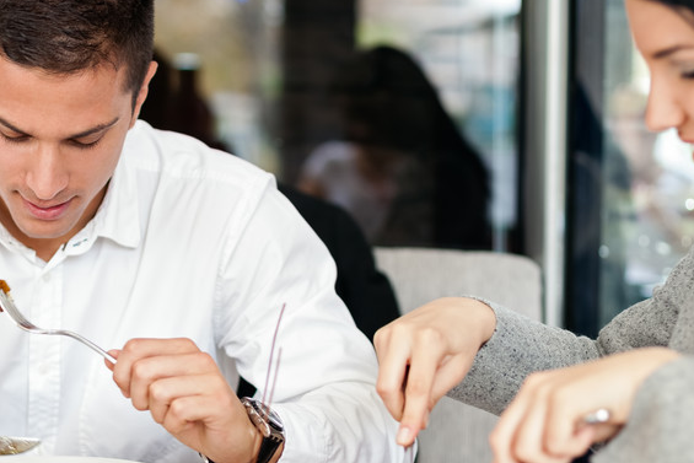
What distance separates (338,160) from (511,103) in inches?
18.7

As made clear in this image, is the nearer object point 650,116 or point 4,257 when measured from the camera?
point 650,116

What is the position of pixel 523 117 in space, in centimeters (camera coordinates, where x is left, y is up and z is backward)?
(-46, 30, -321)

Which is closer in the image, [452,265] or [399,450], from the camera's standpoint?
[399,450]

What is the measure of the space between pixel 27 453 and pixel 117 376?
463 mm

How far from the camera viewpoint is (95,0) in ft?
5.31

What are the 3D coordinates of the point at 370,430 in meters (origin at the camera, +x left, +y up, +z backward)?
(-0.03, -0.26, -1.57)

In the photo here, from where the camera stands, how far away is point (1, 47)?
5.11 feet

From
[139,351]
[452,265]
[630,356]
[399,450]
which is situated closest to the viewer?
[630,356]

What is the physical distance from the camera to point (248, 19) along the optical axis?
3.19m

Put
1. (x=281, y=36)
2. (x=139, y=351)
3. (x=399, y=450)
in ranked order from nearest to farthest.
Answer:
(x=139, y=351) < (x=399, y=450) < (x=281, y=36)

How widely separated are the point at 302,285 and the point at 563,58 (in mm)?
1500

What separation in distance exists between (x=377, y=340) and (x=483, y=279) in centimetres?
105

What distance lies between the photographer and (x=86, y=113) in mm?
1555

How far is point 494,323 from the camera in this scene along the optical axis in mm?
1471

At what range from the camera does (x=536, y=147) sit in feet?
10.4

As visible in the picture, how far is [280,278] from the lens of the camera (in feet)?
6.06

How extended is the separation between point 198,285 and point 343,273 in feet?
1.38

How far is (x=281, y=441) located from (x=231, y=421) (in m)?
0.10

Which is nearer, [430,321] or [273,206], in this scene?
[430,321]

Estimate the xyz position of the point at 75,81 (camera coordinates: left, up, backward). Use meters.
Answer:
(0.35, 0.19, -1.55)

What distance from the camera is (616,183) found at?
9.63ft

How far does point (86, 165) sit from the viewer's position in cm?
160
